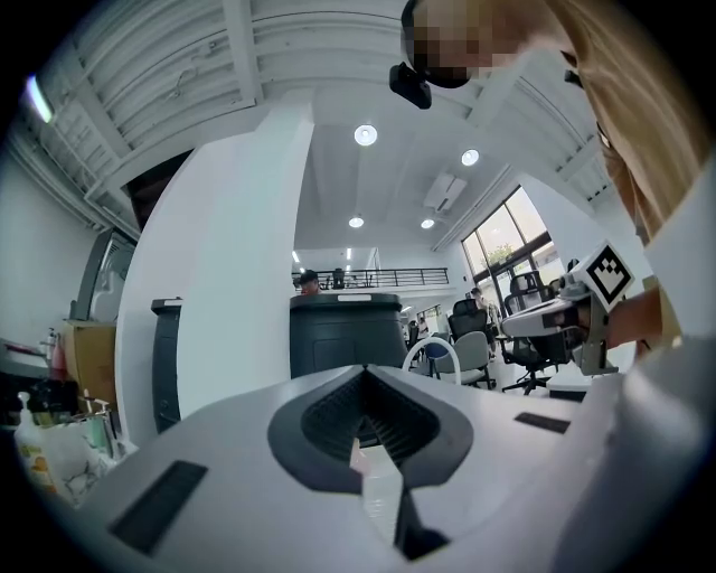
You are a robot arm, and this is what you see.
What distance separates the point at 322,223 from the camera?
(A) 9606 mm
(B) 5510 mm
B
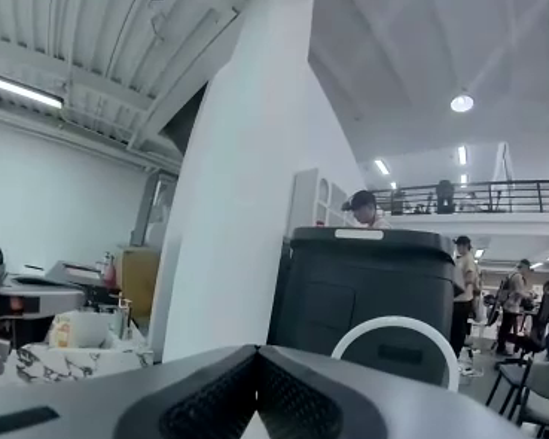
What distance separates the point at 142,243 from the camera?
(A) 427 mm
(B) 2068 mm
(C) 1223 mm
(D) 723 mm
B
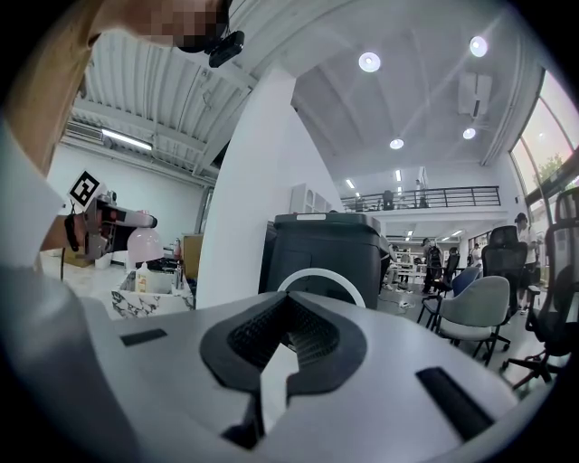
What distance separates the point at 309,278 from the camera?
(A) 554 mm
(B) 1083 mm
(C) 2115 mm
A
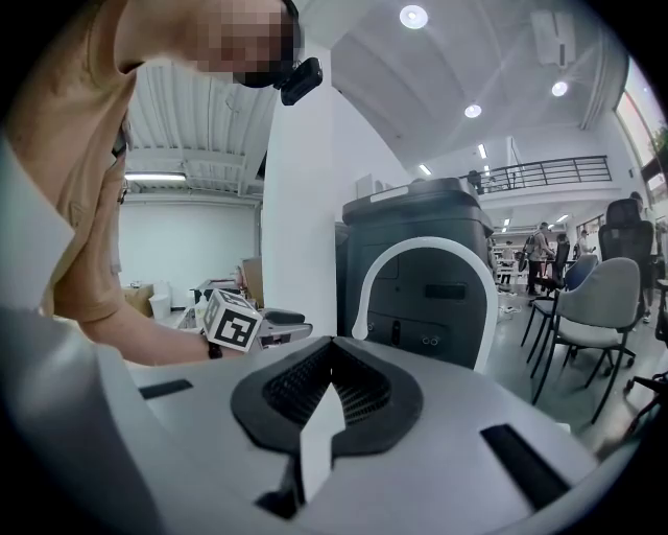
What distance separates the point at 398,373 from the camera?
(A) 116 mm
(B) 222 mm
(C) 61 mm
C
